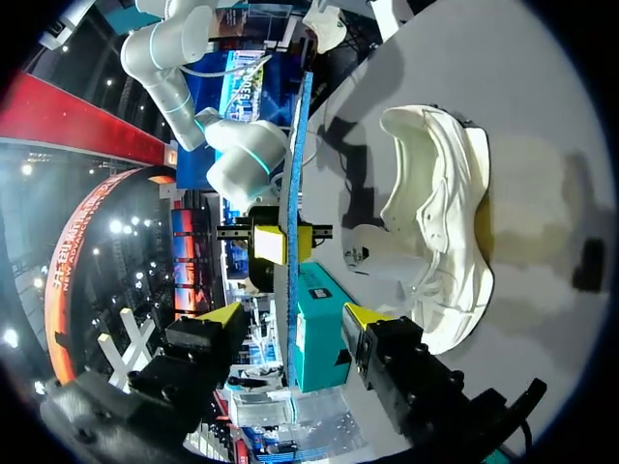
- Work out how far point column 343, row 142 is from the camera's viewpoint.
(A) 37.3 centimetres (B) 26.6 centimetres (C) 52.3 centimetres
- C
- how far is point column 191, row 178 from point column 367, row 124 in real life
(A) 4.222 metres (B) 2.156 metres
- B
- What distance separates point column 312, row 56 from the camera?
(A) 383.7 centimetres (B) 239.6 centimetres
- B
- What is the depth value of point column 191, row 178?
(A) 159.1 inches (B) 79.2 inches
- B
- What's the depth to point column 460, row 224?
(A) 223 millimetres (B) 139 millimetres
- B
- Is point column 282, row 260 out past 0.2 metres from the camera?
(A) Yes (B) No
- B
